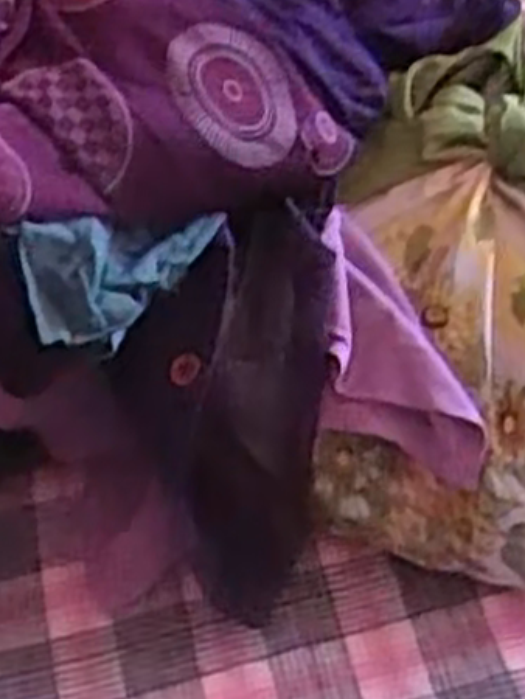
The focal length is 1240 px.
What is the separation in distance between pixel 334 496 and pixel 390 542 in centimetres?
3.9

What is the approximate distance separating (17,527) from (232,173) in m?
0.240

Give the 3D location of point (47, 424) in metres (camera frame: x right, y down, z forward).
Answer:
(-0.119, 0.041, 0.695)

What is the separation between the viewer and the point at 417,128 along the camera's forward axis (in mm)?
686

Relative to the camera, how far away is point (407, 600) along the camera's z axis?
0.662m

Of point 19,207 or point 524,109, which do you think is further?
point 524,109

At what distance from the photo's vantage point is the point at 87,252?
2.002ft

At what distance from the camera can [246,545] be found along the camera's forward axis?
665mm

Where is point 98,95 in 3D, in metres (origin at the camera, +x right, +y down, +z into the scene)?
(-0.081, -0.126, 0.616)

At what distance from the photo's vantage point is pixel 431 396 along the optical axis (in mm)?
624

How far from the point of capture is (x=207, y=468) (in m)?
0.664

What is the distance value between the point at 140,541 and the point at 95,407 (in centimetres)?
7.6

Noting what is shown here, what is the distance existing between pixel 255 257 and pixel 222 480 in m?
0.121

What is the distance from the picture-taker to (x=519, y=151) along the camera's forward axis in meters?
0.660

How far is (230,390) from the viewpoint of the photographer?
64.9 cm

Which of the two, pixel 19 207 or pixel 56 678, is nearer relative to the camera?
pixel 19 207

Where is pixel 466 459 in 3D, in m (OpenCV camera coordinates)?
(0.104, 0.056, 0.633)

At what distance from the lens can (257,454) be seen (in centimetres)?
65.5

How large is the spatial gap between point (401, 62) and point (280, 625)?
0.329 metres

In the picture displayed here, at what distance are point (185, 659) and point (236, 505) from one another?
83 millimetres
